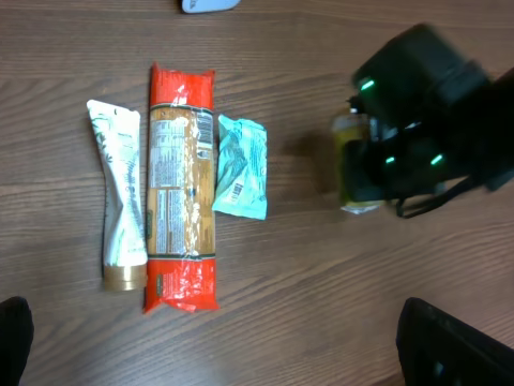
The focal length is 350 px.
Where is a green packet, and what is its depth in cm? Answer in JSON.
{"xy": [242, 165], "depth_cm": 44.4}
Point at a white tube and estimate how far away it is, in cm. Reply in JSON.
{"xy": [116, 121], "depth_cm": 40.2}
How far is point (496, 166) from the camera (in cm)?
24.2
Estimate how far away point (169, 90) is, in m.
0.427
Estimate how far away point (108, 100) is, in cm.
43.6
